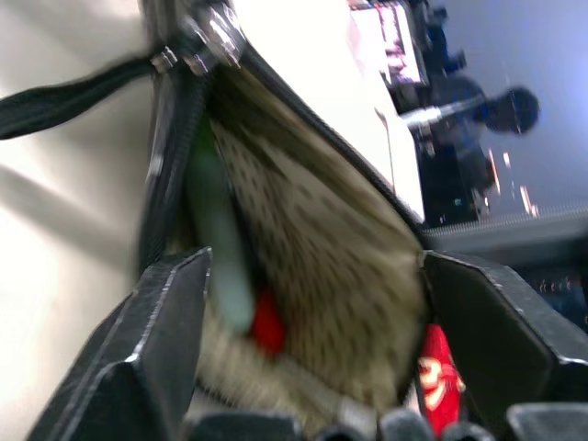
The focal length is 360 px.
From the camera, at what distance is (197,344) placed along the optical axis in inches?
3.35

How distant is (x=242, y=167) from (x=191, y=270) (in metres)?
0.116

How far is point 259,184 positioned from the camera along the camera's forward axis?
7.71 inches

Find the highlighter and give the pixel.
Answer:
(220, 248)

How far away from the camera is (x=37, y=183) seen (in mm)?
144

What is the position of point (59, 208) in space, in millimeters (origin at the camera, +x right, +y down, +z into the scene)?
(-97, -6, 150)

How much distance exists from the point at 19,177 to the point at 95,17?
0.334 feet

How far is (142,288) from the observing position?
71 millimetres

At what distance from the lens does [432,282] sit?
10.0 cm

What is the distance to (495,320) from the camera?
0.069 meters

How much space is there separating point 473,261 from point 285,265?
0.143 metres

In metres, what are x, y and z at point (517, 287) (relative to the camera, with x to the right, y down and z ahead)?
(0.046, 0.013, 0.072)

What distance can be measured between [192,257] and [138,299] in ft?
0.078

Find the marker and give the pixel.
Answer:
[267,326]

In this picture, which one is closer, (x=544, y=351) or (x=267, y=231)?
(x=544, y=351)

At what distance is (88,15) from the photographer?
18.4cm

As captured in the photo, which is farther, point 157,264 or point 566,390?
point 157,264

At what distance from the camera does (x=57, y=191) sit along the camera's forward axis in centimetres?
15.1
